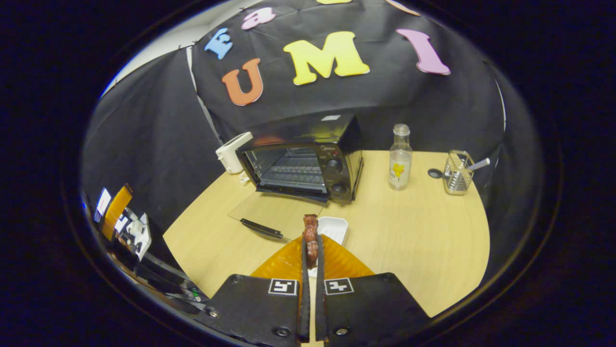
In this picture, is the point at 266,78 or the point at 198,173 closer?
the point at 266,78

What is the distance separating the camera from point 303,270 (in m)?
0.082

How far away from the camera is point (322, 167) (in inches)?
14.28

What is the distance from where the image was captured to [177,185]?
0.842m

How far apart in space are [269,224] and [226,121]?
77.6 centimetres

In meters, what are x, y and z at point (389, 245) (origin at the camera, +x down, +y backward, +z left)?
(0.166, -0.266, -0.171)

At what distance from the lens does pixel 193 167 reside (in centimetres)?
93.2

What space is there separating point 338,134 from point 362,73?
0.409 m

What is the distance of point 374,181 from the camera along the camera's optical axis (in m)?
0.456

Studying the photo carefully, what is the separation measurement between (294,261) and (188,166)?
1229mm

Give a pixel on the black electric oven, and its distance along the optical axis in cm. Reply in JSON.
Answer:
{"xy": [303, 161], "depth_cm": 58.8}

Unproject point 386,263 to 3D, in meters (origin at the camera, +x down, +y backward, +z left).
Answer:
(0.196, -0.232, -0.155)

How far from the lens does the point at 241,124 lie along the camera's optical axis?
2.635 ft

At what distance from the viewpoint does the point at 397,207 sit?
1.127 ft

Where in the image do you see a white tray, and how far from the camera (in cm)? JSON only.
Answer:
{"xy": [333, 229], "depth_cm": 33.8}

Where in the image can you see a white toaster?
(232, 152)

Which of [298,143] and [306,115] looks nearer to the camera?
[298,143]

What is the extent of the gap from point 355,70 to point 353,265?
0.687m

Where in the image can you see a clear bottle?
(399, 159)

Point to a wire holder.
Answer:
(456, 173)

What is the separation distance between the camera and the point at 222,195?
653 mm

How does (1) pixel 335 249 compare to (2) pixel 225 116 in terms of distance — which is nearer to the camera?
(1) pixel 335 249
